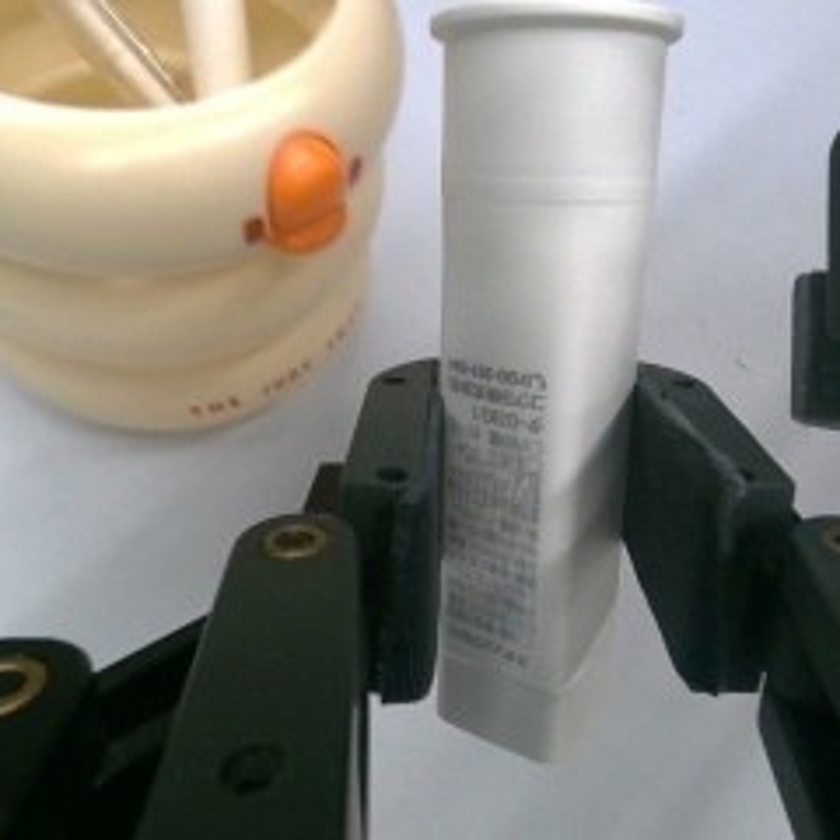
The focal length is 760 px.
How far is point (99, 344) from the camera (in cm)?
14.8
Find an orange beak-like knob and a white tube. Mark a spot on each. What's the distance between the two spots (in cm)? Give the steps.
Orange beak-like knob: at (306, 169), depth ≈ 12.5 cm
White tube: at (554, 64), depth ≈ 8.4 cm
Offset in the image plane ≈ 3.7 cm
Depth offset = 12.5 − 8.4 = 4.1 cm
Distance = √(offset in the image plane² + depth offset²) = √(3.7² + 4.1²) = 5.5 cm
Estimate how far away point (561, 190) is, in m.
0.089
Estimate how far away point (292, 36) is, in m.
0.172
